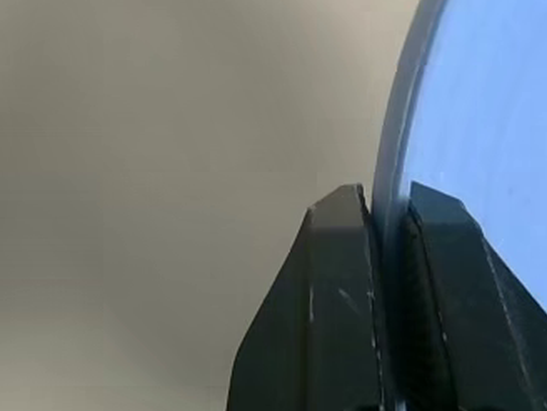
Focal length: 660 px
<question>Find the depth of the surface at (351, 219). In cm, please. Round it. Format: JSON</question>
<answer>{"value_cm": 8}</answer>
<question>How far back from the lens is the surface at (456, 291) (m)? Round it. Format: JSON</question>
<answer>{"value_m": 0.07}</answer>
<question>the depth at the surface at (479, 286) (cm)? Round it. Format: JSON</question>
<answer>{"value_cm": 7}</answer>
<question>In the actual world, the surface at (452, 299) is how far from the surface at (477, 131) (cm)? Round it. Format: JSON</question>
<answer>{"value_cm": 5}</answer>
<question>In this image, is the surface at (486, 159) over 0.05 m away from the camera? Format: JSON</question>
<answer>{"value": true}</answer>
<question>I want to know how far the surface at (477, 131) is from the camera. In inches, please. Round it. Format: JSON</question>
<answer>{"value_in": 4}</answer>
